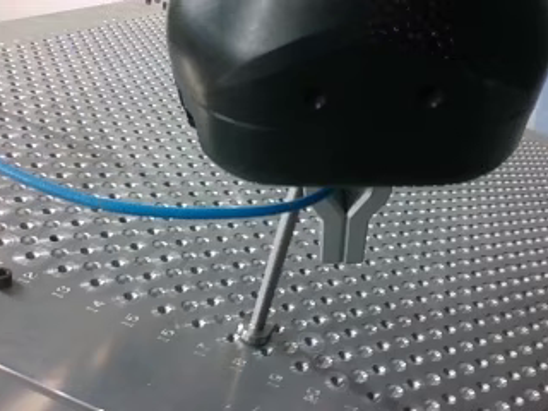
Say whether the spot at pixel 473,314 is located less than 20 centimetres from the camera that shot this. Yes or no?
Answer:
No
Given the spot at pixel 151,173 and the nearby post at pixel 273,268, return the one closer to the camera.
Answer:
The nearby post at pixel 273,268
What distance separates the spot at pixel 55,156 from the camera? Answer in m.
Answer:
0.396 metres
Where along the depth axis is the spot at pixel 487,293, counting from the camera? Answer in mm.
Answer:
374 millimetres
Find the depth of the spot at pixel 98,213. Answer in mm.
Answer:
347 millimetres
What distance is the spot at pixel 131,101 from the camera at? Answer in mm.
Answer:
506 millimetres
